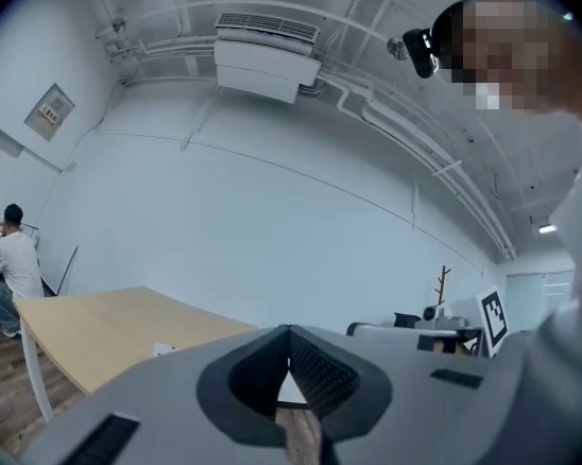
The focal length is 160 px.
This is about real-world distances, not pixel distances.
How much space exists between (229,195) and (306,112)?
1.342 m

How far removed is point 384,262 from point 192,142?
2189 millimetres

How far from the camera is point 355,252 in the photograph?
1.387 metres

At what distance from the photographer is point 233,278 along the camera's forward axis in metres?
1.139

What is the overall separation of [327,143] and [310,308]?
5.296ft

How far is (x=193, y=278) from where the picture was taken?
1076 millimetres

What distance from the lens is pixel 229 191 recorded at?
1269mm

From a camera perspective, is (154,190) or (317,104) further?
(317,104)

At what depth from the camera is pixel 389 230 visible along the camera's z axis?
151.7 centimetres

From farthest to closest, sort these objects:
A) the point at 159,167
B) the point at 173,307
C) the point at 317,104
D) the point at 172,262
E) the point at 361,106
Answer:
the point at 317,104 → the point at 361,106 → the point at 159,167 → the point at 172,262 → the point at 173,307

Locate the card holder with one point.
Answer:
(165, 348)

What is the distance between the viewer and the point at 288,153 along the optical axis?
1461 millimetres

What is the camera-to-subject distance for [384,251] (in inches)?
57.43

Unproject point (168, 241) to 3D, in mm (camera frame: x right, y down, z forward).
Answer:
(-978, 58, 1088)

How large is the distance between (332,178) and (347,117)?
1.028 m

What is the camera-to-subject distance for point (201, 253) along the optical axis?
112.7cm

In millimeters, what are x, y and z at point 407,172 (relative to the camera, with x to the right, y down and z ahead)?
(1490, -792, 1772)

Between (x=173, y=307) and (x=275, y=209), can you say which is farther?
(x=275, y=209)
